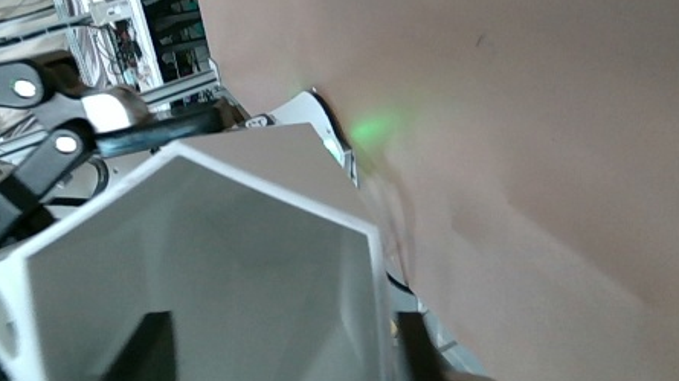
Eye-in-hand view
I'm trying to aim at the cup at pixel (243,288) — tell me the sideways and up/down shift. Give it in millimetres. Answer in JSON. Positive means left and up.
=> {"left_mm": 13, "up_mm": 5}
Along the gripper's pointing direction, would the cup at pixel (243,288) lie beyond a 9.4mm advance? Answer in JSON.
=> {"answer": true}
